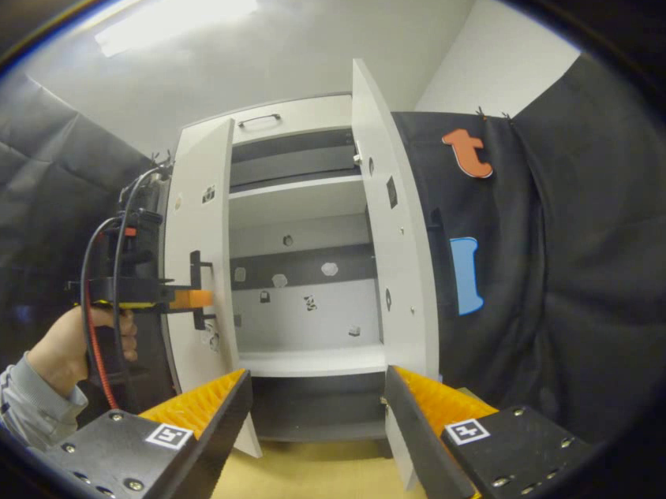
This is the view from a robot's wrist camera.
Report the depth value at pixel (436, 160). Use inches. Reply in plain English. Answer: Judging by eye, pixel (436, 160) is 35 in from the camera.
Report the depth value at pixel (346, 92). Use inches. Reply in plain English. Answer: Judging by eye, pixel (346, 92) is 23 in from the camera.
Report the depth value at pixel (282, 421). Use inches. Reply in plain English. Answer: Judging by eye, pixel (282, 421) is 22 in from the camera.
